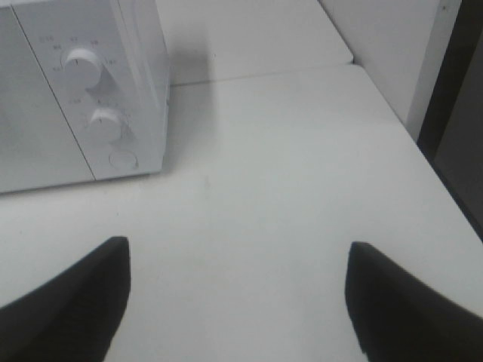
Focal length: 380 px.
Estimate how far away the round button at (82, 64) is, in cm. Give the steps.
Real span ≈ 4.1 cm
Edges: (77, 88), (87, 49)
Span in the image = √((87 − 77)² + (88 − 49)²) = 40 px
Distance = focal length × real span / span in the image = 380 × 4.1 / 40 = 38.9 cm
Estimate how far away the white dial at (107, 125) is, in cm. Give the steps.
Real span ≈ 4.4 cm
Edges: (100, 143), (114, 109)
Span in the image = √((114 − 100)² + (143 − 109)²) = 37 px
Distance = focal length × real span / span in the image = 380 × 4.4 / 37 = 45.2 cm
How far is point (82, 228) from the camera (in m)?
0.47
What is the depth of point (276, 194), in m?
0.49
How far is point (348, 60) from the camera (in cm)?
69.7
